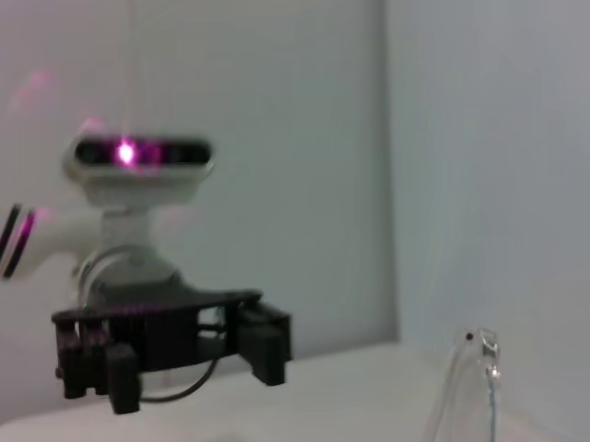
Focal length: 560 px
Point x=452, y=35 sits 715 millimetres from the camera.
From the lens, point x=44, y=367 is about 759 millimetres away.
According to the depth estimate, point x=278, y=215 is 826 millimetres from the camera.
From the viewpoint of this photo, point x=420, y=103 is 786 millimetres away.
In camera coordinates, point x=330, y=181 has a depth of 845 millimetres.
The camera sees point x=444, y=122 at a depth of 749 millimetres.
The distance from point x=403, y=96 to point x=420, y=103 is 43 millimetres.
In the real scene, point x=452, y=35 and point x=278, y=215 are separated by 339 millimetres, point to point.
